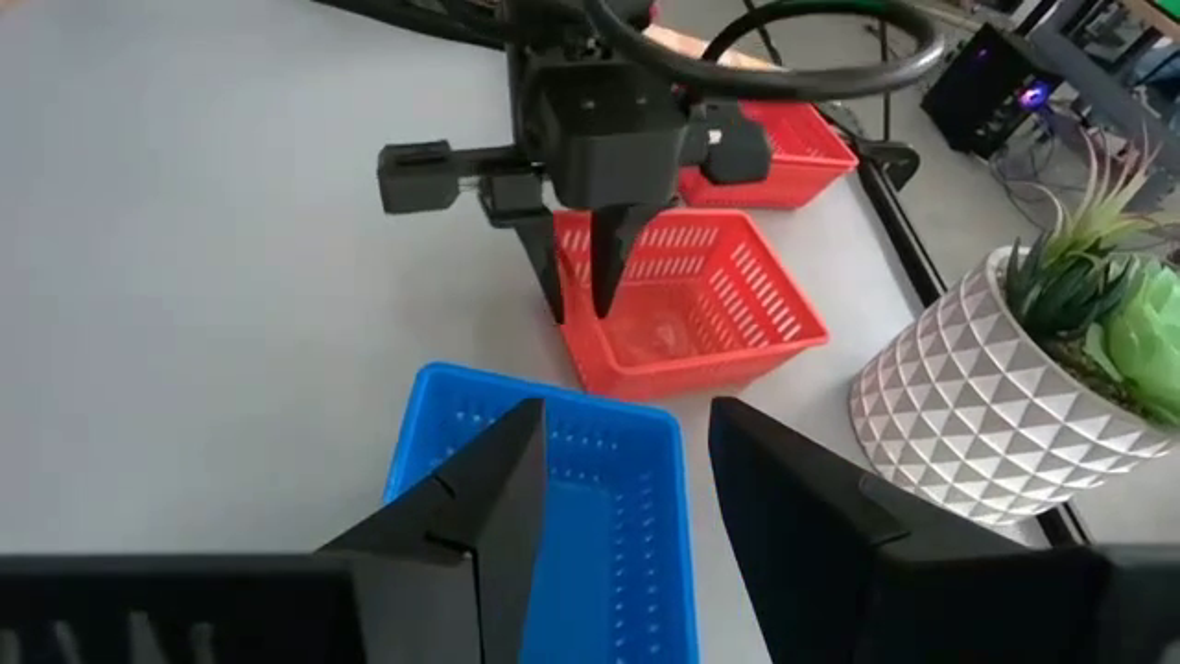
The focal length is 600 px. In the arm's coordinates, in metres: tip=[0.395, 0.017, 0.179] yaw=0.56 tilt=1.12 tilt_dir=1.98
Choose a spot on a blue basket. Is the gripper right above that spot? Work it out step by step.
Blue basket: at (613, 616)
Going straight down, the gripper lands: below the picture
Gap right in the picture ≈ 0.051 m
Gap up in the picture ≈ 0.020 m
Picture right, in the arm's axes = (cos(yaw), sin(yaw)) = (cos(0.56), sin(0.56)) = (0.847, 0.531)
Picture up, in the arm's axes = (-sin(yaw), cos(yaw)) = (-0.531, 0.847)
Move = gap right * picture right + gap up * picture up = 0.051 * (0.847, 0.531) + 0.020 * (-0.531, 0.847) = (0.033, 0.044) m
New position = tip + move = (0.395, 0.017) + (0.033, 0.044) = (0.428, 0.061) m
Length of the move = sqrt(0.033^2 + 0.044^2) = 0.055 m
Lined up (within 0.02 m)? 0.055 >= 0.02, so no
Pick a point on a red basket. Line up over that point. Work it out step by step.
Red basket: at (710, 320)
Going straight down, the gripper lands: below the picture
Gap right in the picture ≈ 0.129 m
Gap up in the picture ≈ 0.219 m
Picture right, in the arm's axes = (cos(yaw), sin(yaw)) = (cos(0.56), sin(0.56)) = (0.847, 0.531)
Picture up, in the arm's axes = (-sin(yaw), cos(yaw)) = (-0.531, 0.847)
Move = gap right * picture right + gap up * picture up = 0.129 * (0.847, 0.531) + 0.219 * (-0.531, 0.847) = (-0.007, 0.254) m
New position = tip + move = (0.395, 0.017) + (-0.007, 0.254) = (0.388, 0.271) m
Length of the move = sqrt((-0.007)^2 + 0.254^2) = 0.254 m
Lined up already (within 0.02 m)? 0.254 >= 0.02, so no
